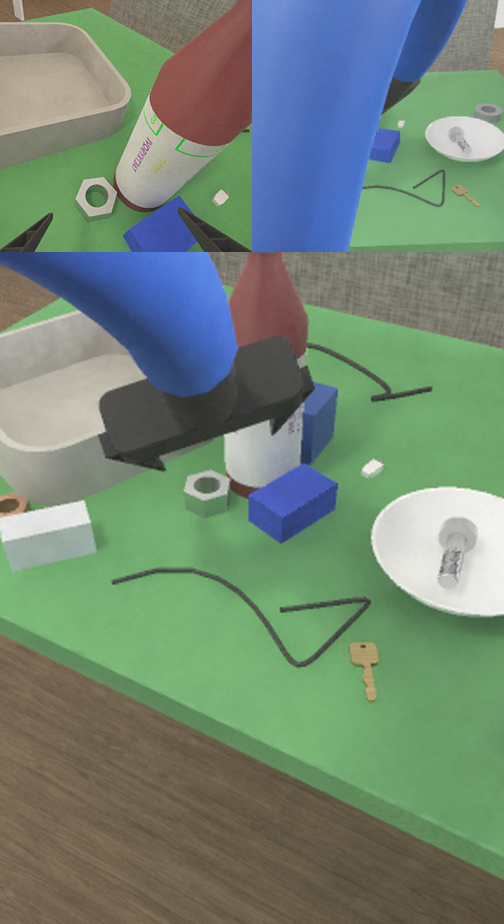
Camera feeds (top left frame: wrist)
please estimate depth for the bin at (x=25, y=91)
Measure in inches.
11.7
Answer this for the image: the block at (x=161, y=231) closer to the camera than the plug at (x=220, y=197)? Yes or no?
Yes
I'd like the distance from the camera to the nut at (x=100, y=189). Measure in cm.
21.7
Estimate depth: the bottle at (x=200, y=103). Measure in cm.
11.2
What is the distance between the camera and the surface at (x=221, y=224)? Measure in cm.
24.1
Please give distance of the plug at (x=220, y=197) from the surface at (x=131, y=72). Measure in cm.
27.7
